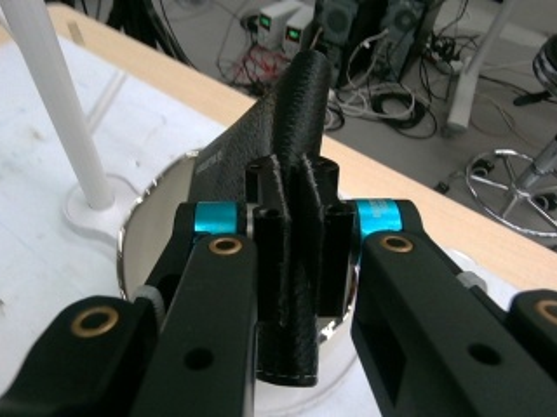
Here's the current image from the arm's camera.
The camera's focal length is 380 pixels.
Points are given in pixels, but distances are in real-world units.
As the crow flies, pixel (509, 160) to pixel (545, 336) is 1416 mm.
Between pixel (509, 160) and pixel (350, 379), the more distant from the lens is pixel (509, 160).
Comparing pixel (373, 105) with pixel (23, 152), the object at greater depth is pixel (373, 105).
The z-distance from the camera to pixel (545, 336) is 55 mm.
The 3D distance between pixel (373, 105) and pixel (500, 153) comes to 495 mm.
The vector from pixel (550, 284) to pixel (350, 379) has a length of 212 mm.
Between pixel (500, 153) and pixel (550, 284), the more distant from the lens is pixel (500, 153).
